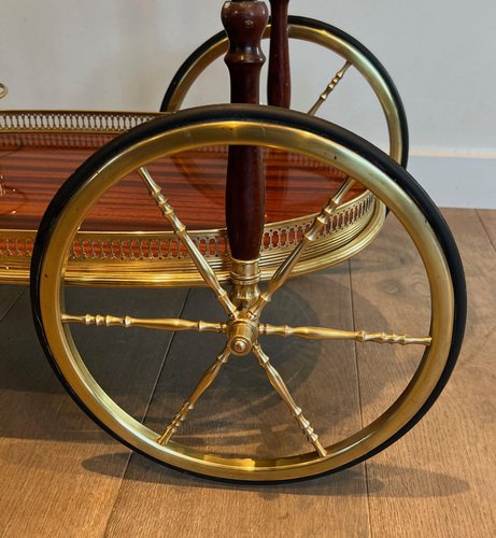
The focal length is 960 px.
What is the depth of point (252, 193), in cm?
67.9
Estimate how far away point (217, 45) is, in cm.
96.8
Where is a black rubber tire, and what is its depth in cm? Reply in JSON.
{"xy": [279, 121], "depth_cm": 62.2}
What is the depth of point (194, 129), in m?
0.627
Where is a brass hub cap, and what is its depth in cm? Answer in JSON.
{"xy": [242, 336], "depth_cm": 69.7}
